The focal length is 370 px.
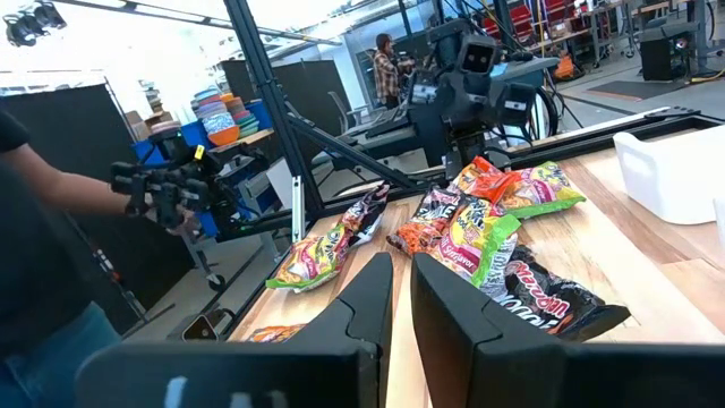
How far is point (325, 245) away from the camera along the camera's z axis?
55.9 centimetres

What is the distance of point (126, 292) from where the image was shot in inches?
99.47

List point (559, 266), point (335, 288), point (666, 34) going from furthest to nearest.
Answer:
point (666, 34) > point (335, 288) > point (559, 266)

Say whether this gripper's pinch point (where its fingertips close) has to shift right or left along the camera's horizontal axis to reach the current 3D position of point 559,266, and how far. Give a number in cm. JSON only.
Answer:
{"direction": "right", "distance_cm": 19.2}

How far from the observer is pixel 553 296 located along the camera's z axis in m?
0.29

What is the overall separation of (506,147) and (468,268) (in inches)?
22.08

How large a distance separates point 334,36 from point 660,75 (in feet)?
11.48

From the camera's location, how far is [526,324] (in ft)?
0.21

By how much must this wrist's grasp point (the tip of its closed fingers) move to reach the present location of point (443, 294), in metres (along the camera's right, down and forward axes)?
(0.005, 0.000, -0.031)

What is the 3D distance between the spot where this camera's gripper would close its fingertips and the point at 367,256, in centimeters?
45.3

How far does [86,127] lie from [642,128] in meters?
3.08

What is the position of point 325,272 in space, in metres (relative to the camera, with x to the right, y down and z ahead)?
(-0.061, 0.093, 0.517)

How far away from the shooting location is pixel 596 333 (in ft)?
0.90

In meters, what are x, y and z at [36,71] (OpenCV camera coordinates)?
(-2.880, -1.165, 3.145)

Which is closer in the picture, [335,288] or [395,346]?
[395,346]

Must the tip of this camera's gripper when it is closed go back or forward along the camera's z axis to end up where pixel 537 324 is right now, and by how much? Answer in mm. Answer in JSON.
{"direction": "forward", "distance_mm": 168}

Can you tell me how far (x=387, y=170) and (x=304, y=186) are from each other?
0.18 m

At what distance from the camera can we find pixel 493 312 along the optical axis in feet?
0.23

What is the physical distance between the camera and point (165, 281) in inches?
110.98

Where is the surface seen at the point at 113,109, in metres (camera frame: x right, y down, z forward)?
(-1.907, -0.725, 2.710)

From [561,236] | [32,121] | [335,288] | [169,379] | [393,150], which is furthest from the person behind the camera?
[32,121]

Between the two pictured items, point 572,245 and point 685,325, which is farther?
point 572,245

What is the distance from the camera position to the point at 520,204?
52.9cm

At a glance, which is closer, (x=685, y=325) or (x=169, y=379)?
(x=169, y=379)

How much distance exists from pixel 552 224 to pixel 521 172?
0.11 m

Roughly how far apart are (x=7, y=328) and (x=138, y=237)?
2.47 m

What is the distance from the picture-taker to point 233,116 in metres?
2.92
